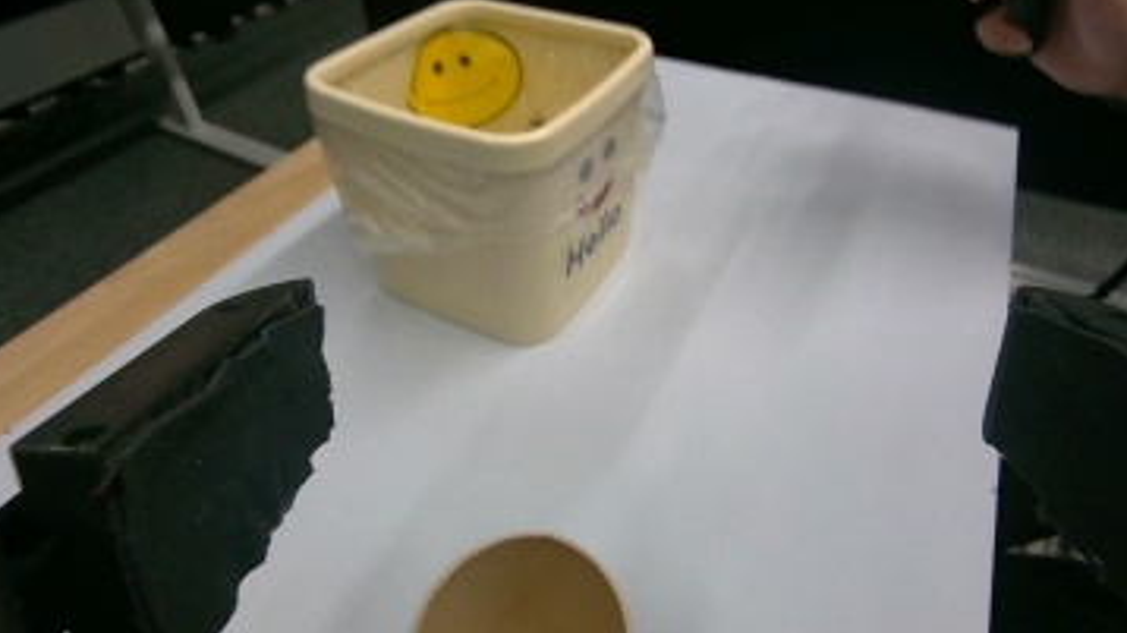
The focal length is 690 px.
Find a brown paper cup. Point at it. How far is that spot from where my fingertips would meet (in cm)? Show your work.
Where the fingertips would meet: pixel (652, 296), depth: about 11.2 cm
Brown paper cup: pixel (517, 606), depth: about 27.7 cm
Ahead = object depth - fingertip depth = 27.7 - 11.2 = 16.5 cm
Right of the fingertips: about -4.0 cm
Down from the fingertips: about 12.9 cm
Distance = sqrt(ahead^2 + right^2 + down^2) = sqrt(16.5^2 + (-4.0)^2 + 12.9^2) = 21.3 cm
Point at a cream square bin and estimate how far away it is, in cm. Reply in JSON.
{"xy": [486, 155], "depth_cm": 32.7}
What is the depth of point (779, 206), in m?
0.537
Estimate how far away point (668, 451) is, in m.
0.371
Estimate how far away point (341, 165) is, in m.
0.387
